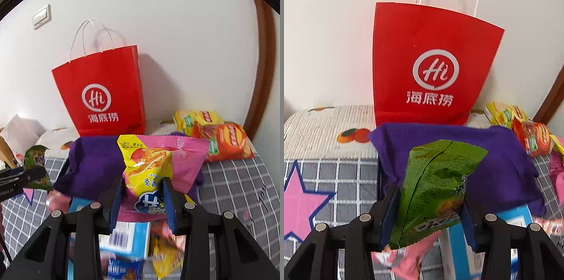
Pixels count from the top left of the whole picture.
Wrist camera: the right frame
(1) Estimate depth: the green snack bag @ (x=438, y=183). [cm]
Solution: 9.0 cm.
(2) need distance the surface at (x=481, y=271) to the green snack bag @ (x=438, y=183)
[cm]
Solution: 16.2 cm.
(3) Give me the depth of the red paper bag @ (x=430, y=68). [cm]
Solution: 25.3 cm.
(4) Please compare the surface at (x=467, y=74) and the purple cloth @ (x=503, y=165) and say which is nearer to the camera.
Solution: The surface at (x=467, y=74).
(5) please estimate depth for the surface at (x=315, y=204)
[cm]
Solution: 20.2 cm.
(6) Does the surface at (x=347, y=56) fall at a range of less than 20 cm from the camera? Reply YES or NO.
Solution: NO.
